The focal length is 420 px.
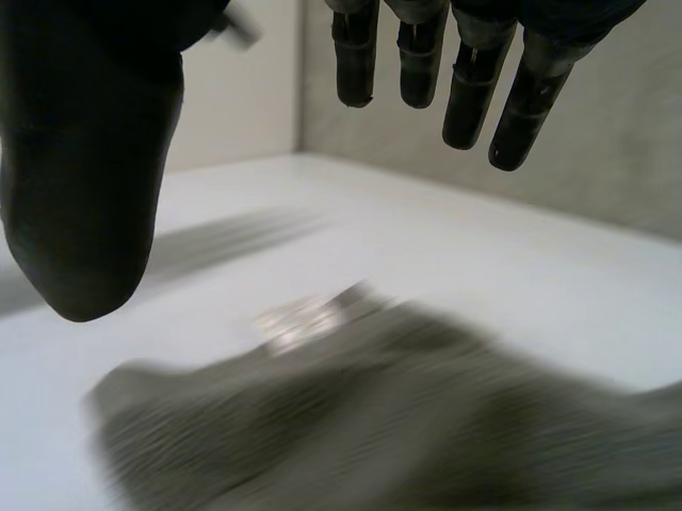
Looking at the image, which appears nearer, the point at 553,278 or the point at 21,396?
the point at 21,396

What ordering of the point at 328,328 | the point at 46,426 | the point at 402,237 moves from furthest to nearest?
the point at 402,237, the point at 328,328, the point at 46,426

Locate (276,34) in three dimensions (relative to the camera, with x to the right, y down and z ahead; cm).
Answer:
(-11.2, -40.2, 77.0)

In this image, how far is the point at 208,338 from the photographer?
0.952 feet

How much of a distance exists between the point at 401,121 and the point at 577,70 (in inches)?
10.91

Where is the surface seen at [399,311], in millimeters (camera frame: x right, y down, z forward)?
(49, 47, 334)

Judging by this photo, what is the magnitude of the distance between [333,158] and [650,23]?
1.741ft

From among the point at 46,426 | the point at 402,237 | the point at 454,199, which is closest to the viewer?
the point at 46,426

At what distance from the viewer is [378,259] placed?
1.372 ft

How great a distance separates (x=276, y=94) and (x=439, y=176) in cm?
35.5

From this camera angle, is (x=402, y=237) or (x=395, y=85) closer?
(x=402, y=237)

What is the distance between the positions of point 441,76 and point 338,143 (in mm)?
249

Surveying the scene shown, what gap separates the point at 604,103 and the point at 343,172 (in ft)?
1.295

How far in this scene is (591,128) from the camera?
552mm

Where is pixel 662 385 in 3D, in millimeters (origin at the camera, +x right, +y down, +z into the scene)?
(212, 87, 271)

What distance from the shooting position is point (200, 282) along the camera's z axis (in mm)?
358

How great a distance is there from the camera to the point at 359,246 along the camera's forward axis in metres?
0.443

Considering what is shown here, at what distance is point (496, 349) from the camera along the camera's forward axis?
29.7cm

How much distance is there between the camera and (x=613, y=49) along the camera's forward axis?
51.4 centimetres

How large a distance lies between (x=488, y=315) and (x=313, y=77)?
65.9 centimetres

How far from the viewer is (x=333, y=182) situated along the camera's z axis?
670 millimetres

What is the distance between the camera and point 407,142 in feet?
2.416

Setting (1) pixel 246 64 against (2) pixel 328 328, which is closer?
(2) pixel 328 328
